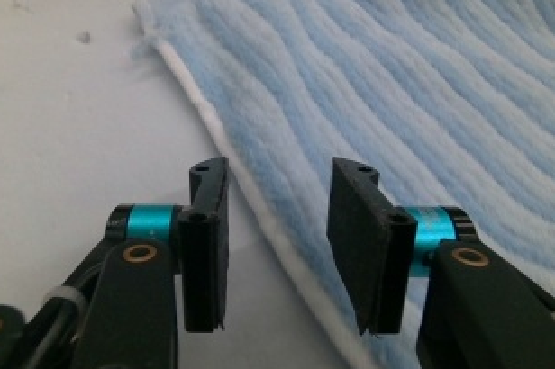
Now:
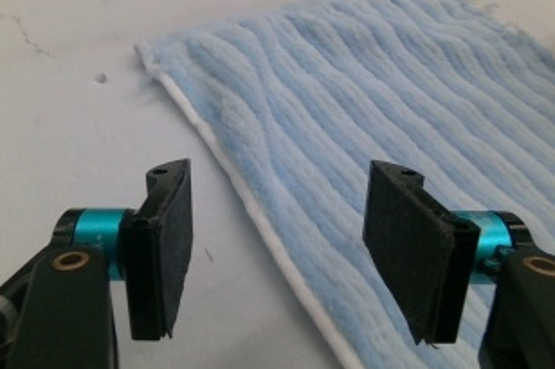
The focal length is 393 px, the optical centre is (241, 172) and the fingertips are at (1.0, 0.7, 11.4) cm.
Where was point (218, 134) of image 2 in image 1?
[226, 120]
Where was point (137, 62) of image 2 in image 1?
[134, 25]
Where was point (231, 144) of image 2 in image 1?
[241, 136]
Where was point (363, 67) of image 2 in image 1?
[422, 28]
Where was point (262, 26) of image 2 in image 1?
out of view
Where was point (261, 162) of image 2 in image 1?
[279, 163]
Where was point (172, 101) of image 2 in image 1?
[169, 73]
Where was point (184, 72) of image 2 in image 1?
[190, 40]
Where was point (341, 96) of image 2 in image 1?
[395, 65]
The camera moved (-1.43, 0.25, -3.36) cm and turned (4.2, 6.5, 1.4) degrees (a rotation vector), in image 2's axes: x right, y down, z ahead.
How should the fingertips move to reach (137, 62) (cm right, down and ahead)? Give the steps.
Same point in image 1: (134, 25)
Lens distortion: small
Corrected for the turn = (134, 25) rotated by (-4.2, -6.5, -1.4) degrees = (84, 55)
Disparity in x = 84 - 137 = -53 px
Pixels from centre = 84 - 241 = -157 px
Depth = (focal length · move right - pixels from centre · move ahead) / disparity = (393 · (-1.43) - (-157) · (-3.36)) / (-53) = (-561.99 - 527.52) / (-53) = -1089.51 / (-53) = 20.6 cm
Right of the camera = (x - centre x) · depth / focal length = (137 - 241) · 20.6 / 393 = -5.5 cm
Down from the camera = (y - centre y) · depth / focal length = (62 - 172) · 20.6 / 393 = -5.8 cm
Offset = (right, down, depth) - fingertips = (-5.5, -5.8, 20.6) - (1.0, 0.7, 11.4) = (-6.5, -6.5, 9.2) cm
Between the fingers? no
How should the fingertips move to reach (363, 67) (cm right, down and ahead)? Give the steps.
Same point in image 1: (422, 28)
Lens distortion: small
Corrected for the turn = (422, 28) rotated by (-4.2, -6.5, -1.4) degrees = (364, 62)
Disparity in y = 62 - 67 = -5 px, too small to triangulate
Estimated depth ≈ 22.9 cm
Right of the camera = (x - centre x) · depth / focal length = (363 - 241) · 22.9 / 393 = 7.1 cm
Down from the camera = (y - centre y) · depth / focal length = (67 - 172) · 22.9 / 393 = -6.1 cm
Offset = (right, down, depth) - fingertips = (7.1, -6.1, 22.9) - (1.0, 0.7, 11.4) = (6.1, -6.8, 11.5) cm
Between the fingers? no
